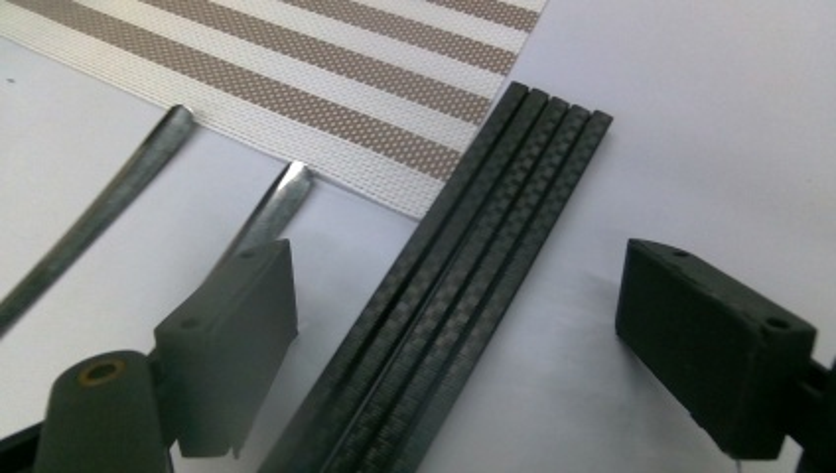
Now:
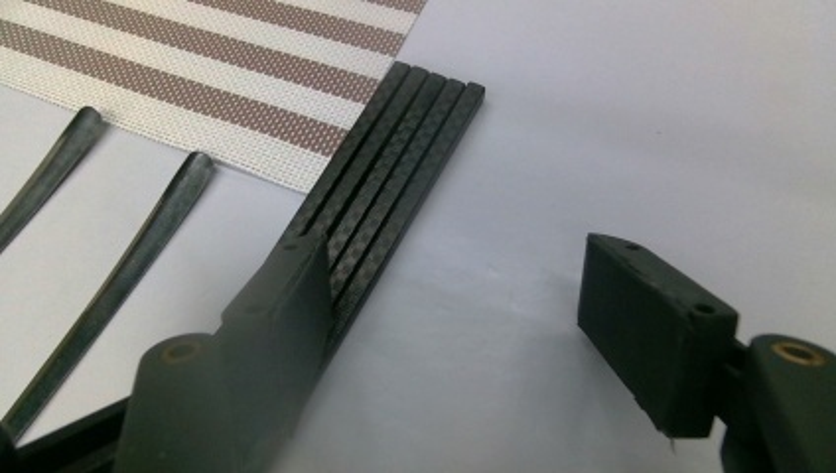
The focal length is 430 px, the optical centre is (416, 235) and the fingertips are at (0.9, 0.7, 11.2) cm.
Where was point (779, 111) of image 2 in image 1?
out of view
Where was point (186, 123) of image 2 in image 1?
[281, 130]
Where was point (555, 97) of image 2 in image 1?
[685, 133]
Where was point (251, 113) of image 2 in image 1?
[351, 124]
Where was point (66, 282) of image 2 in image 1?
[149, 293]
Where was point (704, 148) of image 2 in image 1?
out of view
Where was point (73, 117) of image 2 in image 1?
[164, 115]
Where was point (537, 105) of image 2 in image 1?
[666, 140]
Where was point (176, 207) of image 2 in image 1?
[271, 222]
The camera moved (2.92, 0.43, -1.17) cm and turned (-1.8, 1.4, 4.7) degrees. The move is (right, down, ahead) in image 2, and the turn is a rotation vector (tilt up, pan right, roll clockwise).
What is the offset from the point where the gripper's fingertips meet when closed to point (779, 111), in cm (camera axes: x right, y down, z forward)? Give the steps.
In image 1: out of view, so can't triangulate
Depth by eye ≈ 13.3 cm
Right of the camera ≈ 11.4 cm
Down from the camera ≈ -3.9 cm
Offset = (right, down, depth) - fingertips = (11.4, -3.9, 13.3) - (0.9, 0.7, 11.2) = (10.5, -4.6, 2.1) cm
Would the fingertips close on that exact spot? no
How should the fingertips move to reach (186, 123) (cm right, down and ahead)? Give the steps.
In image 1: (281, 130)
Lens distortion: small
With the camera's turn undone = (281, 130) rotated by (1.8, -1.4, -4.7) degrees = (259, 127)
Parallax in x = 259 - 186 = 73 px
Pixels from centre = 259 - 416 = -157 px
Depth = (focal length · move right - pixels from centre · move ahead) / parallax = (430 · 2.92 - (-157) · (-1.17)) / 73 = (1255.6 - 183.69) / 73 = 1071.91 / 73 = 14.7 cm
Right of the camera = (x - centre x) · depth / focal length = (186 - 416) · 14.7 / 430 = -7.9 cm
Down from the camera = (y - centre y) · depth / focal length = (123 - 235) · 14.7 / 430 = -3.8 cm
Offset = (right, down, depth) - fingertips = (-7.9, -3.8, 14.7) - (0.9, 0.7, 11.2) = (-8.8, -4.5, 3.5) cm
Would the fingertips close on that exact spot? no
